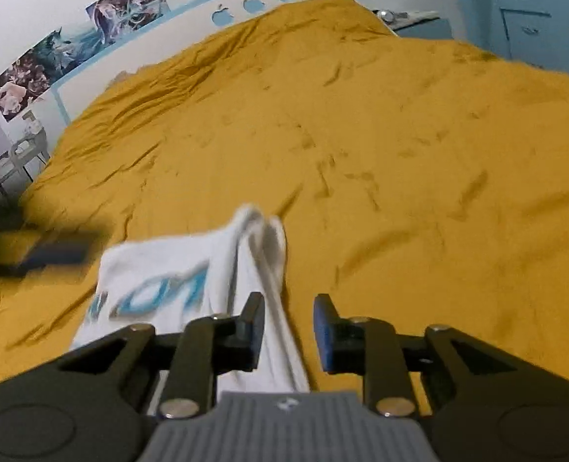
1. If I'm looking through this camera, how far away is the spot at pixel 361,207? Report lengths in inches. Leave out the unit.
13.2
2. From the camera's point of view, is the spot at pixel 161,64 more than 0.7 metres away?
yes
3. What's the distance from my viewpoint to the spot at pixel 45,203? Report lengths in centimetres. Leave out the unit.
108.4
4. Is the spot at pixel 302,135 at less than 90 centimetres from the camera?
yes
